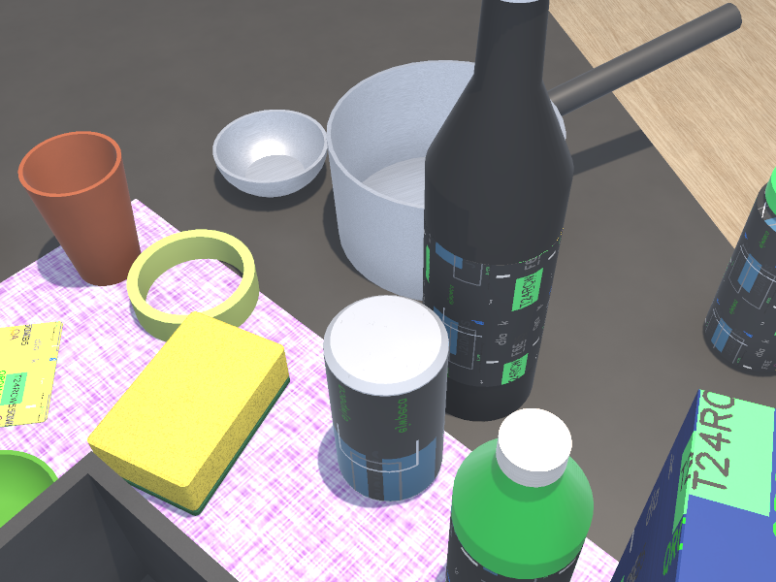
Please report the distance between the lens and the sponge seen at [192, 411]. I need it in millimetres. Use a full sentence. Relative to the camera, the sponge seen at [192, 411] sits at a depth of 503 millimeters.
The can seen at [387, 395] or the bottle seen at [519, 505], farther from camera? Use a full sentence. Ranking the can seen at [387, 395] and the bottle seen at [519, 505] by depth, the farther comes out as the can.
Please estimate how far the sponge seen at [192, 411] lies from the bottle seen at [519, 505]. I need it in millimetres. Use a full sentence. The distance of the sponge seen at [192, 411] from the bottle seen at [519, 505] is about 232 millimeters.
